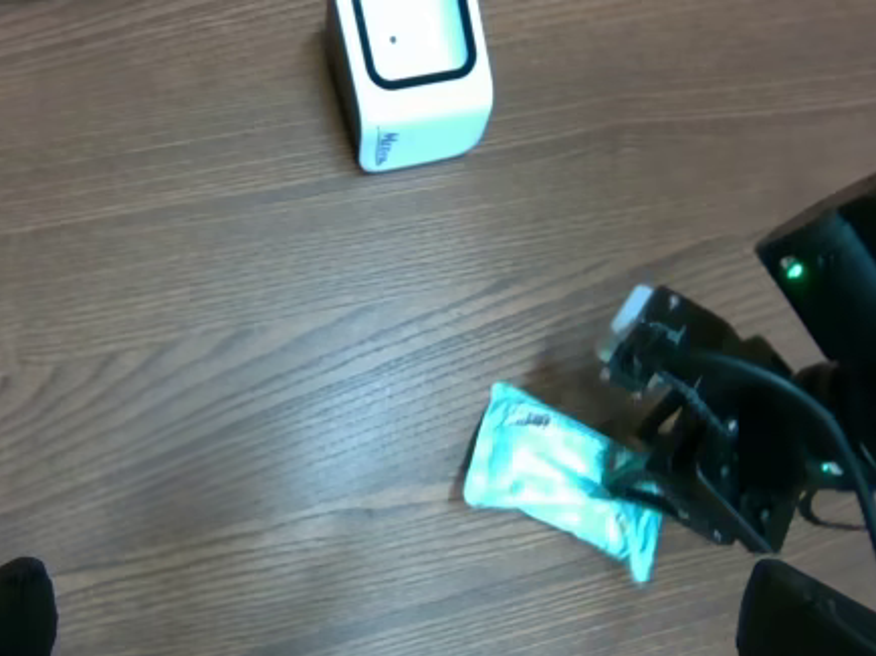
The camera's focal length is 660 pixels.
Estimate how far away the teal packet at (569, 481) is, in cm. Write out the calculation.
Real size ~ 13.1 cm
Edges: (477, 439), (659, 522)
Apparent size = sqrt((659 - 477)**2 + (522 - 439)**2) = 200 px
Depth = focal length * real size / apparent size = 660 * 13.1 / 200 = 43.2 cm
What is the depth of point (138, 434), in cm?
39.9
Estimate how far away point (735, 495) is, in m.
0.32
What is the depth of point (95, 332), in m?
0.41
